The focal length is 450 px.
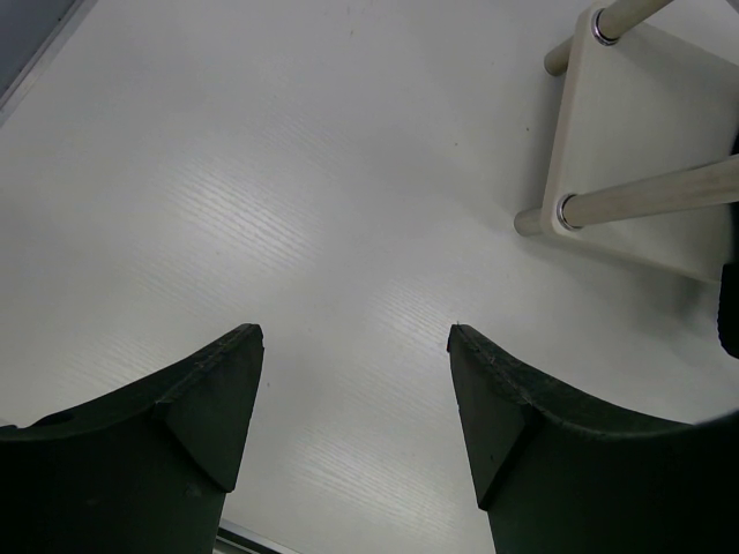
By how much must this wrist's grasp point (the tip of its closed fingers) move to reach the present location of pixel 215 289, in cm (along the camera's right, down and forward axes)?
(-11.7, -1.2, 20.3)

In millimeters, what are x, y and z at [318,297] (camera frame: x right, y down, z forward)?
(-45, 11, 373)

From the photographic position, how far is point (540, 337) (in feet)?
1.401

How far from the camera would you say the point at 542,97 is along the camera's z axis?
0.427 meters

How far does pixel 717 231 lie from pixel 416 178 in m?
0.275

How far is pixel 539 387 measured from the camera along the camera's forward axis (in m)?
0.089

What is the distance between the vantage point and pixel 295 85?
1.209ft

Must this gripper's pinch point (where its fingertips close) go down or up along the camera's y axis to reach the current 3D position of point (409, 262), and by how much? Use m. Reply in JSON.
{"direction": "up", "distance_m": 0.034}

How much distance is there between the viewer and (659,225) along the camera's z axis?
384 millimetres

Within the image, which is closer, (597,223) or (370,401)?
(597,223)

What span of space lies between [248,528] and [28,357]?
0.686 ft

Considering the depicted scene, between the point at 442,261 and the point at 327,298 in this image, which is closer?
the point at 327,298

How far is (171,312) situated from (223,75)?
0.190m

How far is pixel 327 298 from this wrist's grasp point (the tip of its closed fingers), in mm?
228

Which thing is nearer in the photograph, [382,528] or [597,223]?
[597,223]

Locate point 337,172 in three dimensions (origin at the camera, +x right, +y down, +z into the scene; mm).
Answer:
(-29, -93, 377)

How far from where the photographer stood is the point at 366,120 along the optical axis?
0.384 meters

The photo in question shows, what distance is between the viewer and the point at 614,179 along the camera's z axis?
0.372m

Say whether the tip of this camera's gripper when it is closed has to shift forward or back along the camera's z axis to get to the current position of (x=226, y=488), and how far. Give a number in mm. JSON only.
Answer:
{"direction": "back", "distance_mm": 36}

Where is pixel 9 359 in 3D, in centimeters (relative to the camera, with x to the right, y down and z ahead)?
(-25.8, 5.4, 31.7)

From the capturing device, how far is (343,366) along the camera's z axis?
1.243ft

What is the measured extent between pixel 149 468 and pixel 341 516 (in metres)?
0.345

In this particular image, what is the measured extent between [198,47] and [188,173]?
3.91 inches

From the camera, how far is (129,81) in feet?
1.107

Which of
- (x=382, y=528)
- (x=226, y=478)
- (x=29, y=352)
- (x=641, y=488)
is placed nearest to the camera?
(x=641, y=488)

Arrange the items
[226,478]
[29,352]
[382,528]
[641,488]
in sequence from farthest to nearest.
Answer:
[382,528] > [29,352] > [226,478] > [641,488]

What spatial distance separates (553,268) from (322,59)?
0.921 feet
